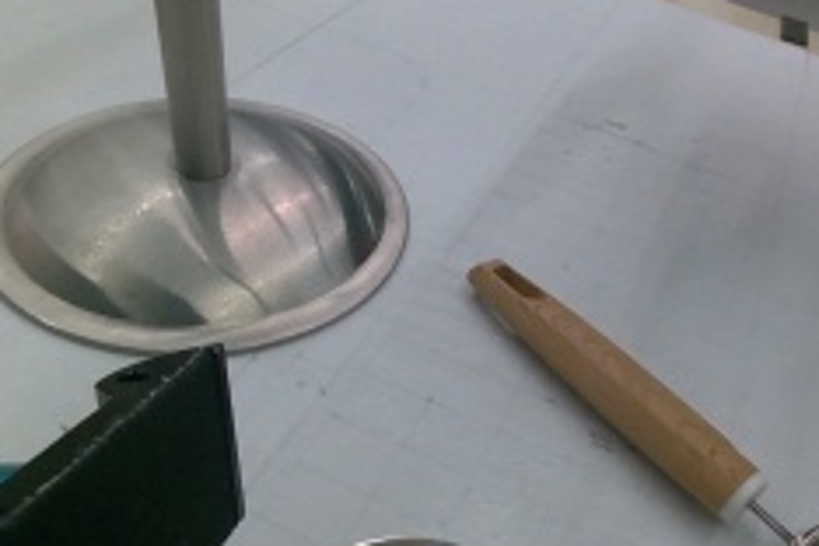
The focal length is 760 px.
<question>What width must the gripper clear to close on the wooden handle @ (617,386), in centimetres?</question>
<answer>My estimate is 1.9 centimetres.</answer>
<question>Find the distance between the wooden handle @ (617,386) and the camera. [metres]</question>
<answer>About 0.238 metres from the camera.</answer>
